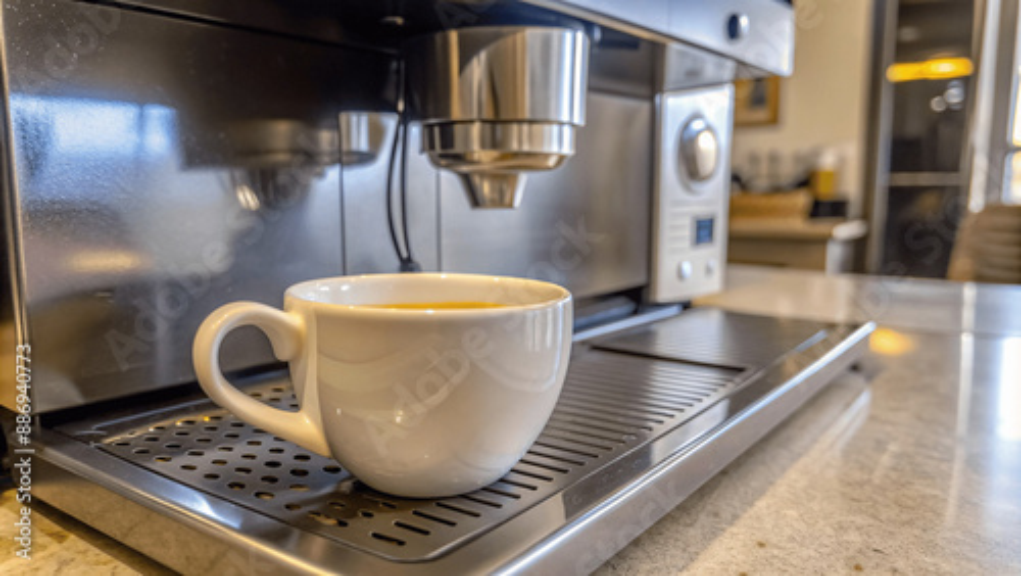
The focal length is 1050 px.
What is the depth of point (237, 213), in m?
0.429
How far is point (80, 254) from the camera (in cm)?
38.4
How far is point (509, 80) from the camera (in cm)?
42.3
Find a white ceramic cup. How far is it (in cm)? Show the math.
Location: (407, 372)
Edges: (195, 364), (562, 380)
Size in the image = √((562 − 195)² + (380 − 364)²) = 367 px
Actual size ≈ 11.1 cm
Depth = focal length × actual size ÷ size in the image = 1050 × 11.1 ÷ 367 = 31.8 cm
